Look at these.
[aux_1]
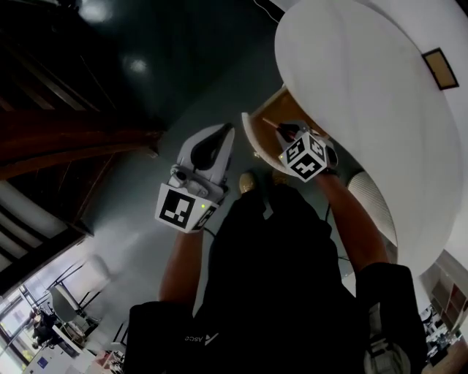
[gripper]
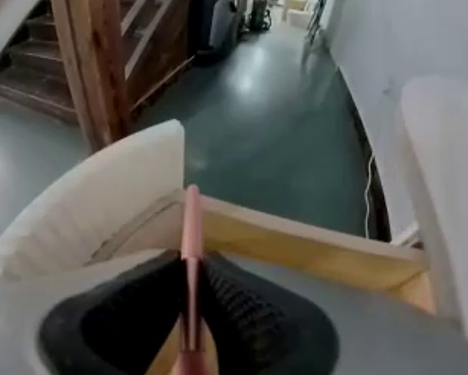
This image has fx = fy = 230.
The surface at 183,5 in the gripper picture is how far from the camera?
Approximately 1.24 m.

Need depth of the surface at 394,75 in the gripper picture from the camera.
Approximately 1.21 m.

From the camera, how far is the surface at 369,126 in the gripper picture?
Approximately 1.46 m.

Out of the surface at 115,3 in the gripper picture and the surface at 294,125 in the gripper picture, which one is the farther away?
The surface at 294,125 in the gripper picture.

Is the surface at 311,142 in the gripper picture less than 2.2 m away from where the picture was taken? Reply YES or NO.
YES.

